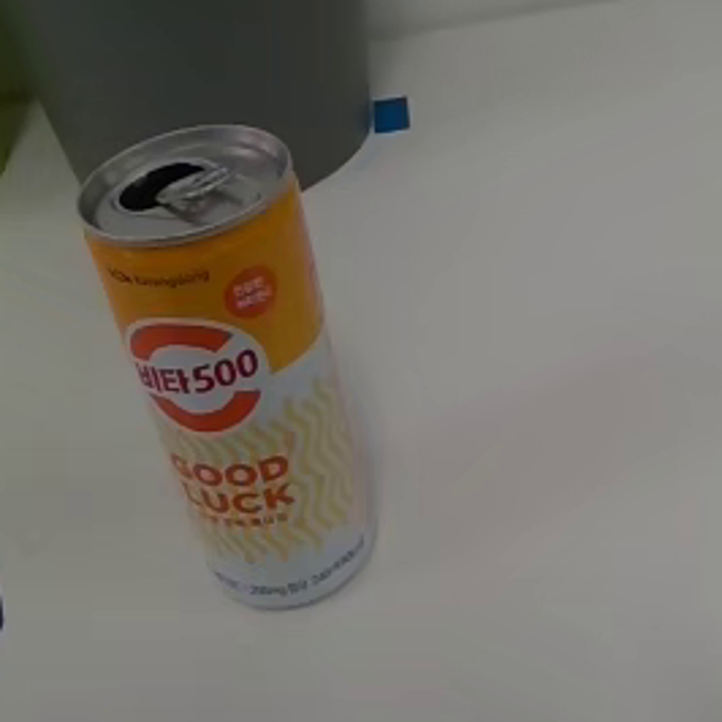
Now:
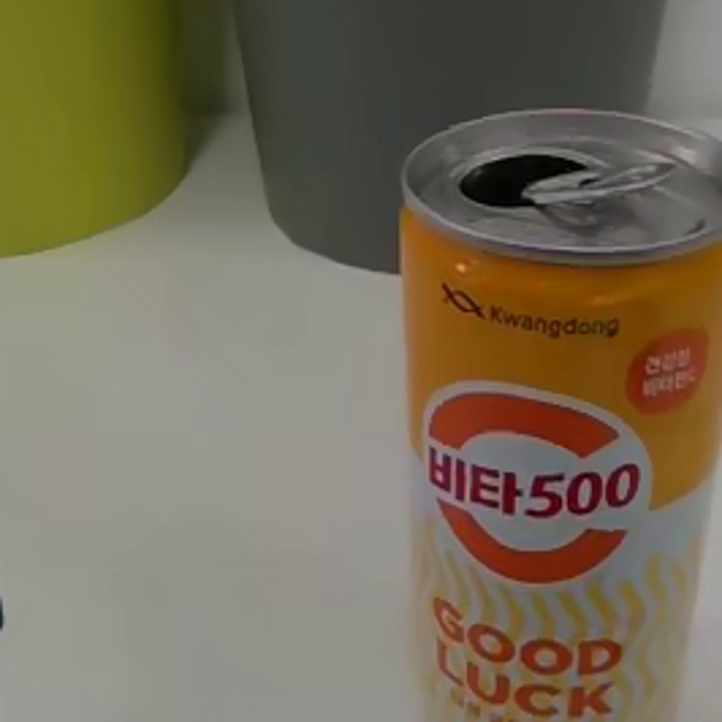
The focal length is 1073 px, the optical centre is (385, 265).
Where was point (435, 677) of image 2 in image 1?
[189, 505]
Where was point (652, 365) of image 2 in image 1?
[238, 290]
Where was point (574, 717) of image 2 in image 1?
[272, 509]
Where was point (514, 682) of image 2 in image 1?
[229, 495]
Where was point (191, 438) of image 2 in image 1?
[34, 382]
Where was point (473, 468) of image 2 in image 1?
[160, 370]
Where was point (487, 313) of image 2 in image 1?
[133, 280]
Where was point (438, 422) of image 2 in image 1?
[134, 347]
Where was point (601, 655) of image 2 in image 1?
[274, 467]
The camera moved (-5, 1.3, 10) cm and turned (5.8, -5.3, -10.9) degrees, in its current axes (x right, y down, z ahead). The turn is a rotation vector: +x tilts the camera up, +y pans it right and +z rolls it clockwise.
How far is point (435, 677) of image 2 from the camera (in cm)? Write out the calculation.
In image 1: (189, 505)
Lens distortion: small
With the camera's turn undone = (189, 505) rotated by (-5.8, 5.3, 10.9) degrees = (233, 584)
Disparity in x = 233 - 435 = -202 px
Pixels from centre = 233 - 385 = -152 px
Depth = (focal length × move right - pixels from centre × move ahead) / disparity = (1073 × (-5) - (-152) × 10) / (-202) = (-5365 - (-1520)) / (-202) = -3845 / (-202) = 19.0 cm
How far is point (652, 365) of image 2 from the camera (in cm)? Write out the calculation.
In image 1: (238, 290)
Lens distortion: small
With the camera's turn undone = (238, 290) rotated by (-5.8, 5.3, 10.9) degrees = (325, 379)
Disparity in x = 325 - 652 = -327 px
Pixels from centre = 325 - 385 = -60 px
Depth = (focal length × move right - pixels from centre × move ahead) / disparity = (1073 × (-5) - (-60) × 10) / (-327) = (-5365 - (-600)) / (-327) = -4765 / (-327) = 14.6 cm
